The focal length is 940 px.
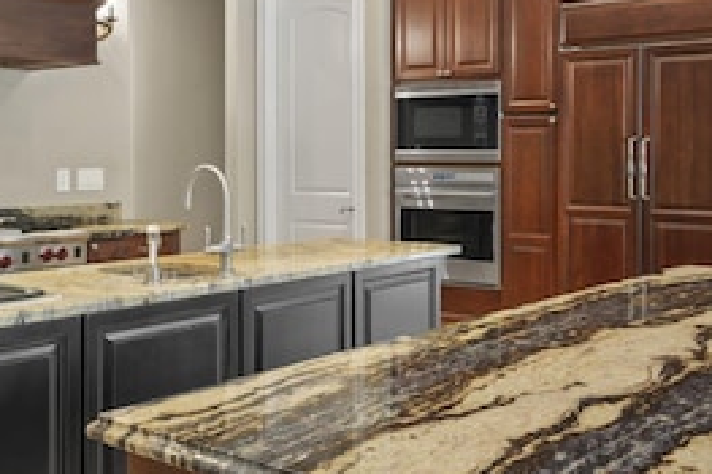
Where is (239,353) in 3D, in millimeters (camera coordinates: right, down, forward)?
(-356, 353, 2951)

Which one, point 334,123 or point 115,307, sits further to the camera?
point 334,123

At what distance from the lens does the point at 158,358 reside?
8.86 ft

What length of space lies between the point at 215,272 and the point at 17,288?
62cm

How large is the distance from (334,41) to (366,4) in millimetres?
397

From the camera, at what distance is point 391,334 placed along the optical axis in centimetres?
367

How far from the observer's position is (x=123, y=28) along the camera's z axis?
17.9 feet

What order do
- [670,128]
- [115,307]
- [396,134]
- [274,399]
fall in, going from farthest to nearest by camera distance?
[396,134] → [670,128] → [115,307] → [274,399]

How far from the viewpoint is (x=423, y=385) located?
5.39 ft

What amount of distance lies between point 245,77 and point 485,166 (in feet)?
6.10

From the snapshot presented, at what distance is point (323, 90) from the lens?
20.1 ft

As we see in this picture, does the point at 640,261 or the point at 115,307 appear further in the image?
the point at 640,261

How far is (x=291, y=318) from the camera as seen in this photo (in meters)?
3.14

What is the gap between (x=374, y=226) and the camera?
5.87 meters

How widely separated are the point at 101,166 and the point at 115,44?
711 millimetres

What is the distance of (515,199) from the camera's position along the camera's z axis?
529 cm

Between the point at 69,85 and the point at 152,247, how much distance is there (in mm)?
2851

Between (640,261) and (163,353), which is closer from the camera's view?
(163,353)

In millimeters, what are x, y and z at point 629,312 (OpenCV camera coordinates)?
(678, 184, 2319)

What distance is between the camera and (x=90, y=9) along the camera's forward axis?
15.1 feet

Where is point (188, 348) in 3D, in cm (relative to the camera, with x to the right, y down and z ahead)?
(-48, 32, 278)

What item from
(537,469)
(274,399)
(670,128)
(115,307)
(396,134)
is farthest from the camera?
(396,134)

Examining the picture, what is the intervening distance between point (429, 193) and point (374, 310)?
2212 millimetres
